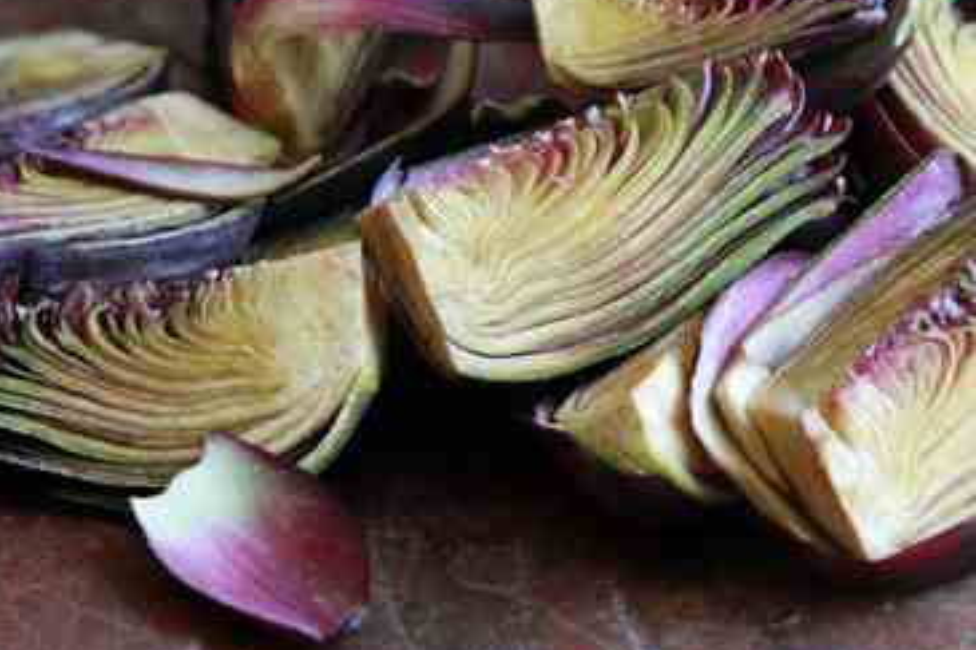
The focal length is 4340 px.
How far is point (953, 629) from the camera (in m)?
0.571
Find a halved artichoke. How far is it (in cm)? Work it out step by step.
Position in the image: (602, 220)
Edges: (399, 306), (843, 124)
Size in pixels = √((843 - 399)² + (306 - 124)²) = 480 px
True size ≈ 6.5 cm
Depth = focal length × true size / size in pixels = 4340 × 6.5 / 480 = 58.8 cm
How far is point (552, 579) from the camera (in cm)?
57.8
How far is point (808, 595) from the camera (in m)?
0.575
